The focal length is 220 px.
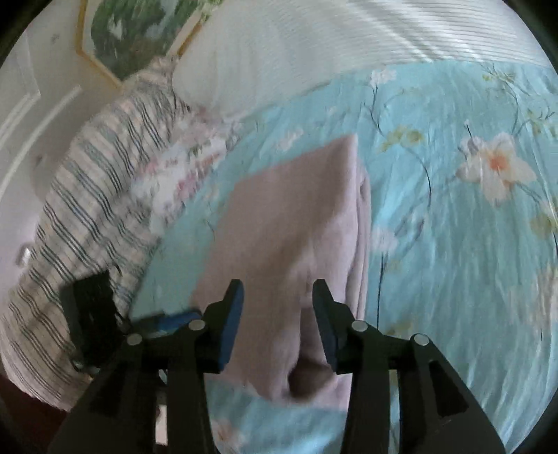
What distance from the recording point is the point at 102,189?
1.529 ft

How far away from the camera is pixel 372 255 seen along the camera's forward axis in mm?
198

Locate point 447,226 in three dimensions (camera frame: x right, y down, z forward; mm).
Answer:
(164, -3, 159)

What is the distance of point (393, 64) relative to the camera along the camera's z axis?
29.5cm

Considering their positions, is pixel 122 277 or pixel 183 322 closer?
pixel 183 322

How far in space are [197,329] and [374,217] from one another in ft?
0.675

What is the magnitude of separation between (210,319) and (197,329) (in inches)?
0.41

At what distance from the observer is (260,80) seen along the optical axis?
47.7 cm

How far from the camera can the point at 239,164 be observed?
1.662ft

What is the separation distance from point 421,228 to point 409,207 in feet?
0.098

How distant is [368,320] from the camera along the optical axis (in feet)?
0.542

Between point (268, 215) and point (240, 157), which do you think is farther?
point (240, 157)

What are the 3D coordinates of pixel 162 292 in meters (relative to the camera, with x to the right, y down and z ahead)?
(-0.259, 0.139, 0.417)

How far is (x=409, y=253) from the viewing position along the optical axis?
0.174m

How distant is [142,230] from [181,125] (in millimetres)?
410

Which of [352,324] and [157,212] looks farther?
[157,212]

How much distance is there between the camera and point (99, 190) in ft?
1.509

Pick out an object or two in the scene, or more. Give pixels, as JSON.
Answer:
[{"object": "garment", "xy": [289, 227]}, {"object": "plaid blanket", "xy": [87, 182]}]
